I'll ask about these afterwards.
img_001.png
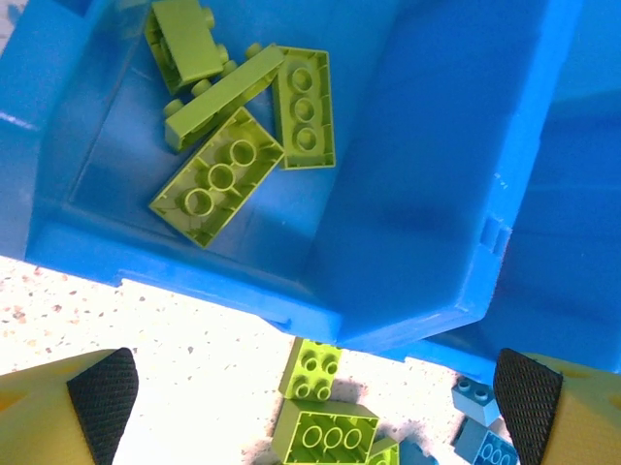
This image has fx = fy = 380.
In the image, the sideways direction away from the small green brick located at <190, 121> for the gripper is right.
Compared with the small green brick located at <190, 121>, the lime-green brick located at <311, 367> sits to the right in the photo.
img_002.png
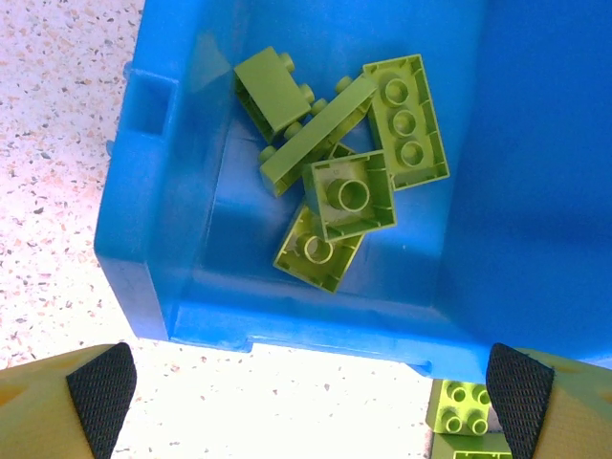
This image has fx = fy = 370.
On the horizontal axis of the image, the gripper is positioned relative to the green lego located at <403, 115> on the left.
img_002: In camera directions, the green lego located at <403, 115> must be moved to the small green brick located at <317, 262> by 4.4 cm left, 7.4 cm down and 1.9 cm back.
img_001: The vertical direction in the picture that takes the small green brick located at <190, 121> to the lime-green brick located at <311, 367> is down.
